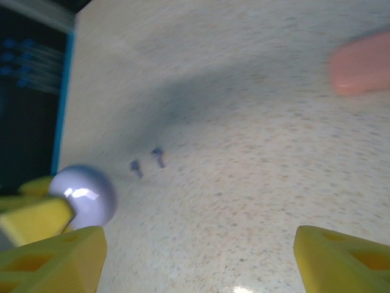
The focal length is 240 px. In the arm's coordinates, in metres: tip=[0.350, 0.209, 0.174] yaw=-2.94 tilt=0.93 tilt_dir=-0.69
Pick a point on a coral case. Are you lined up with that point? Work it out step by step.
Coral case: pixel (362, 60)
Where the gripper would land if lowered vertically: (316, 215)
Offset right in the picture ≈ 0.054 m
Offset up in the picture ≈ 0.119 m
Picture right, in the arm's axes = (cos(yaw), sin(yaw)) = (cos(-2.94), sin(-2.94)) = (-0.980, -0.200)
Picture up, in the arm's axes = (-sin(yaw), cos(yaw)) = (0.200, -0.980)
Move = offset right × picture right + offset up × picture up = 0.054 × (-0.980, -0.200) + 0.119 × (0.200, -0.980) = (-0.029, -0.127) m
New position = tip + move = (0.350, 0.209) + (-0.029, -0.127) = (0.321, 0.082) m
Length of the move = √((-0.029)² + (-0.127)²) = 0.130 m
Lined up (within 0.02 m)? 0.130 ≥ 0.02, so no
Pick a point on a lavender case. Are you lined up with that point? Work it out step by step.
Lavender case: pixel (85, 194)
Where the gripper would land if lowered vertically: (316, 215)
Offset right in the picture ≈ -0.096 m
Offset up in the picture ≈ 0.019 m
Picture right, in the arm's axes = (cos(yaw), sin(yaw)) = (cos(-2.94), sin(-2.94)) = (-0.980, -0.200)
Picture up, in the arm's axes = (-sin(yaw), cos(yaw)) = (0.200, -0.980)
Move = offset right × picture right + offset up × picture up = -0.096 × (-0.980, -0.200) + 0.019 × (0.200, -0.980) = (0.098, 0.001) m
New position = tip + move = (0.350, 0.209) + (0.098, 0.001) = (0.448, 0.210) m
Length of the move = √(0.098² + 0.001²) = 0.098 m
Lined up (within 0.02 m)? 0.098 ≥ 0.02, so no
